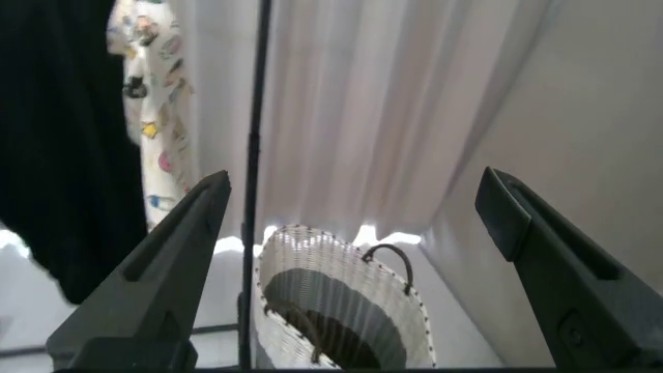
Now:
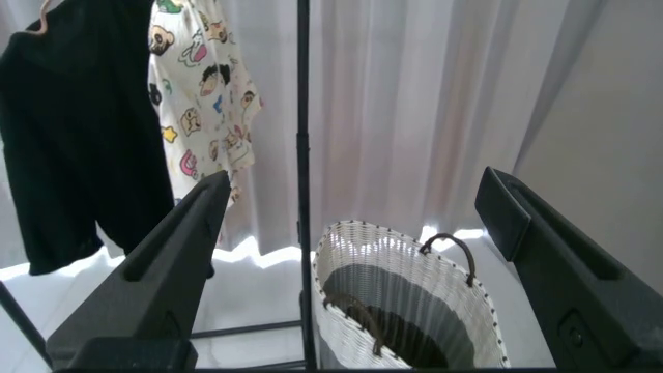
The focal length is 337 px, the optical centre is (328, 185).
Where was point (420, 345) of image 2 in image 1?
[355, 350]
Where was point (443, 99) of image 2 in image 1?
[393, 113]
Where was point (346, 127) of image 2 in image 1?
[297, 131]
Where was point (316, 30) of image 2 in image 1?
[274, 30]
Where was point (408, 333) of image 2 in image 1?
[345, 338]
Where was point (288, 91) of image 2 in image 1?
[240, 88]
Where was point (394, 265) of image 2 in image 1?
[336, 271]
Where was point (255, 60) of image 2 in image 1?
[208, 52]
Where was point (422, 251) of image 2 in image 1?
[364, 259]
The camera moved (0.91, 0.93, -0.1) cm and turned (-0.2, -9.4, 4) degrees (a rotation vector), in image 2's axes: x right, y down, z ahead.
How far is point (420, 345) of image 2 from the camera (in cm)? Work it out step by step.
Same point in image 1: (355, 350)
Lens distortion: small
Corrected for the turn = (355, 350) rotated by (0.2, 9.4, -4) degrees = (424, 349)
Disparity in x = 424 - 420 = 4 px, too small to triangulate
Estimated depth ≈ 83.9 cm
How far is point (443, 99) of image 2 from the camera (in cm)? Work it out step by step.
Same point in image 1: (393, 113)
Lens distortion: small
Corrected for the turn = (393, 113) rotated by (0.2, 9.4, -4) degrees = (447, 102)
Disparity in x = 447 - 443 = 4 px, too small to triangulate
Estimated depth ≈ 120.4 cm
